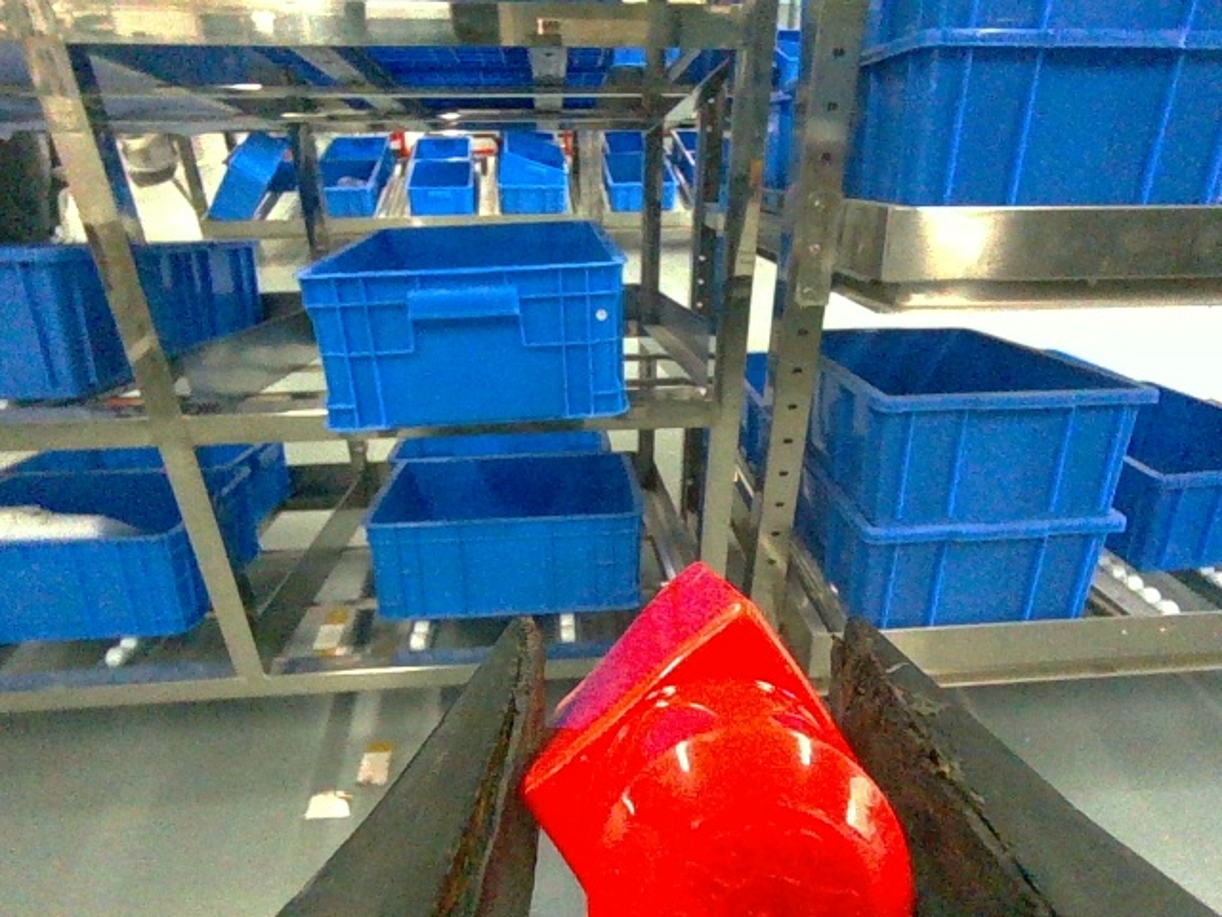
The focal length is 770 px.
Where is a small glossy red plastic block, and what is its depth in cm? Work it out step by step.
Position in the image: (697, 788)
Opposite edges: (583, 883), (832, 720)
Apparent span = √((832 - 583)² + (883 - 720)²) = 298 px
Physical span ≈ 2.8 cm
Distance from the camera = focal length × physical span / apparent span = 770 × 2.8 / 298 = 7.2 cm
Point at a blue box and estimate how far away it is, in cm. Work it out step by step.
Position in the image: (485, 535)
Opposite edges: (369, 540), (640, 530)
Apparent span = √((640 - 369)² + (540 - 530)²) = 271 px
Physical span ≈ 40.7 cm
Distance from the camera = focal length × physical span / apparent span = 770 × 40.7 / 271 = 115.6 cm
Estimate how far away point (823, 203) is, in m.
0.861
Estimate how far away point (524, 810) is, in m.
0.083
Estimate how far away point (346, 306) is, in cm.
74.8
